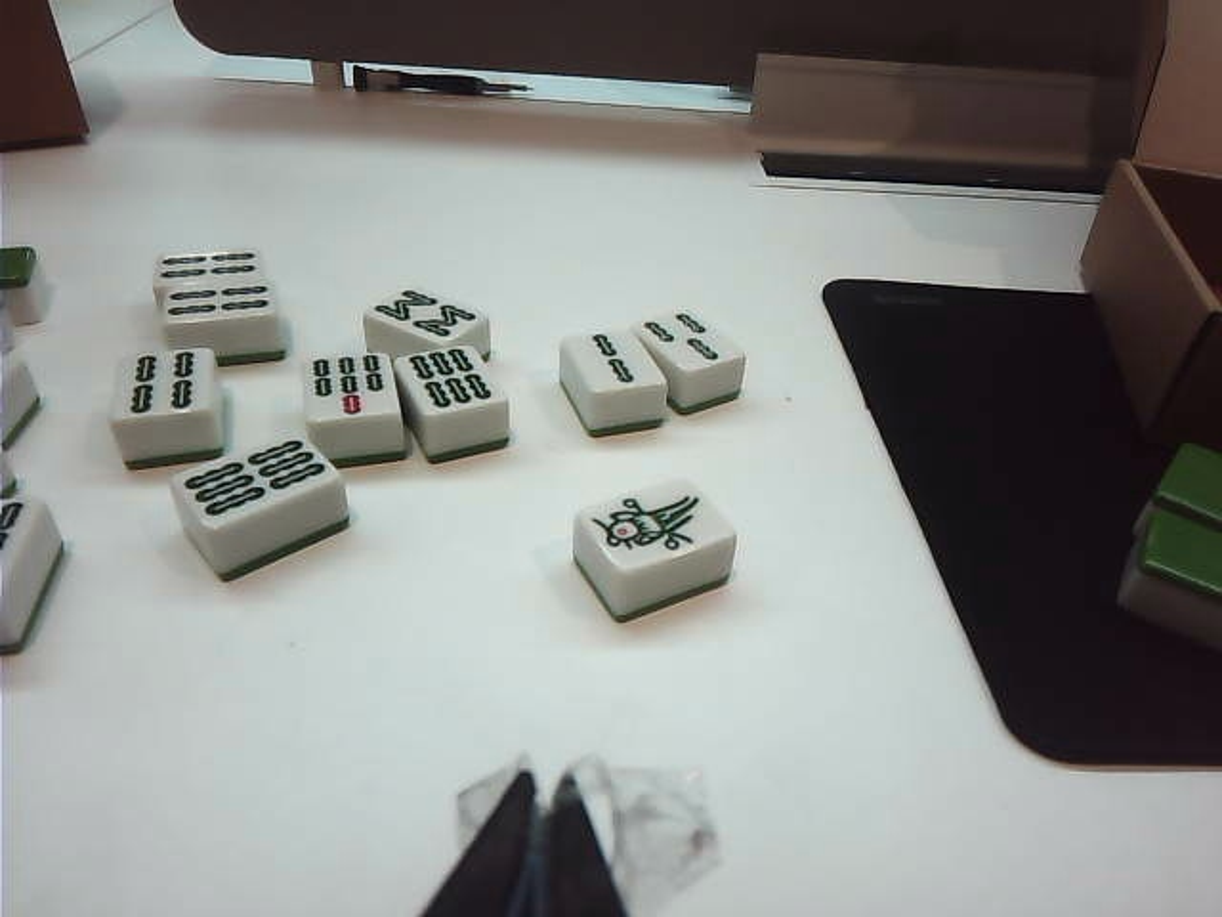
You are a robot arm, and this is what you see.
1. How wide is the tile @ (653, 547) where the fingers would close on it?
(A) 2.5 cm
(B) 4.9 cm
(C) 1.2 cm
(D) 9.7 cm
(B)
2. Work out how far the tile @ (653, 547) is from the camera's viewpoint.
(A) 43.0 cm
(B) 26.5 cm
(B)
